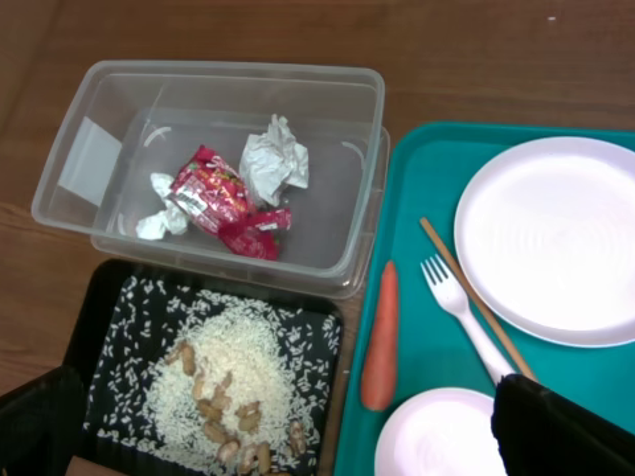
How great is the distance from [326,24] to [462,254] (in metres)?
0.33

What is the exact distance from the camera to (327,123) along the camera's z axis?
1.491 ft

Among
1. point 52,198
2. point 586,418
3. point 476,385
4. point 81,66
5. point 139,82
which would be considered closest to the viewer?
point 586,418

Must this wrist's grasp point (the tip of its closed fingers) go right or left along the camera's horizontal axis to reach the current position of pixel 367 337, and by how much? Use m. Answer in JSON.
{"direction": "right", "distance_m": 0.051}

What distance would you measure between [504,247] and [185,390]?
32.9cm

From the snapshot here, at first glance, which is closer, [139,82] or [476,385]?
[476,385]

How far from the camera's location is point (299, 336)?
41.1 centimetres

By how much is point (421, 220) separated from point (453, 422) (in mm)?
180

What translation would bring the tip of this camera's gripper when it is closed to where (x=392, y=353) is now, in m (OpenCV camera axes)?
(0.071, 0.065, 0.278)

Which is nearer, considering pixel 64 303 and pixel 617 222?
pixel 617 222

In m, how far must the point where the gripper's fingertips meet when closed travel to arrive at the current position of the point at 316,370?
0.32

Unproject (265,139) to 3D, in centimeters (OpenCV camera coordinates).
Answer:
(-5.4, -10.0, 43.7)

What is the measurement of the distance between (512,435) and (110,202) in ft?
1.58

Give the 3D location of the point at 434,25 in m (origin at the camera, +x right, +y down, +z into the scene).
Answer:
(0.132, -0.240, 0.493)

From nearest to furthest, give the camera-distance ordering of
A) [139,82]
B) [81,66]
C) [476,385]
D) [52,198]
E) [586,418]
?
[586,418] → [476,385] → [52,198] → [139,82] → [81,66]

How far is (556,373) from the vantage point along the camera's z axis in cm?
36.1

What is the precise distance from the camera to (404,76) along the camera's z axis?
1.575ft

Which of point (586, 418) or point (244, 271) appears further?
point (244, 271)

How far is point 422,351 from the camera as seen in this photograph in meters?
0.39

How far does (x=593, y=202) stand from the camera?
394 millimetres

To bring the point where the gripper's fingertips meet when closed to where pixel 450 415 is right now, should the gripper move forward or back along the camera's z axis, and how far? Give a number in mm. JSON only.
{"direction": "forward", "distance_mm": 267}

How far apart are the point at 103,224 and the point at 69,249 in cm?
6.5

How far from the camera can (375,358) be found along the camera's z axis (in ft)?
1.21

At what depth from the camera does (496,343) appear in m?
0.38

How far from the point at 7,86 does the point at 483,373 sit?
70.2 cm

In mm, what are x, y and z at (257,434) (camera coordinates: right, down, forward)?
(-55, 180, 389)

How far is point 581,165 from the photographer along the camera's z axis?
1.320 ft
